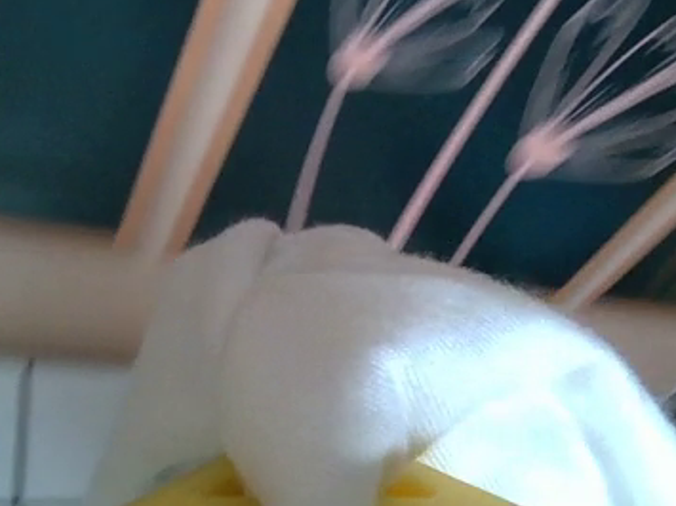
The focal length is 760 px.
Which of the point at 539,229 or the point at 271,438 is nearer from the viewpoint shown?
the point at 271,438

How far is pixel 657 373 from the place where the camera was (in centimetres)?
77.1

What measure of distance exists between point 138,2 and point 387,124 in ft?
0.517

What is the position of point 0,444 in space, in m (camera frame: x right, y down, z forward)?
(-0.207, 0.118, 0.455)

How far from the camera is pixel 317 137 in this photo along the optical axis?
0.427 metres

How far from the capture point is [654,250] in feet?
1.943

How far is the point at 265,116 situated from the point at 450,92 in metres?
0.105

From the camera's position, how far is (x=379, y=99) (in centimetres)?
41.6

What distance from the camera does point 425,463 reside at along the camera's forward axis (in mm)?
83

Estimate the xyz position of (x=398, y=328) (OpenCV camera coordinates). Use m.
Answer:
(0.007, 0.009, 0.088)

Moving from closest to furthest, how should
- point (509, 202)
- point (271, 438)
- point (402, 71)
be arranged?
point (271, 438)
point (402, 71)
point (509, 202)

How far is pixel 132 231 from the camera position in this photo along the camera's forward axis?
0.453m

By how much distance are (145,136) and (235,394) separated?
13.33 inches

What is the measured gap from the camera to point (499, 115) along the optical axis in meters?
0.445

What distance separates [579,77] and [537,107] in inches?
1.12

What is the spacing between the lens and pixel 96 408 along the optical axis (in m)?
0.499

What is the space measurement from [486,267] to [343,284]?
1.581 ft

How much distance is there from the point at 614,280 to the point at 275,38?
1.223 feet

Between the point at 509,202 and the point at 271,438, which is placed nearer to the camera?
the point at 271,438

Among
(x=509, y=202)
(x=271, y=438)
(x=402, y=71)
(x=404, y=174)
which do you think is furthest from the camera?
(x=509, y=202)

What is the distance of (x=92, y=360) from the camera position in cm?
52.0

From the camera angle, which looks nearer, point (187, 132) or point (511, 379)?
point (511, 379)

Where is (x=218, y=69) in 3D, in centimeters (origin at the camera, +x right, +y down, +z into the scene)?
(-6.1, -9.3, 37.6)
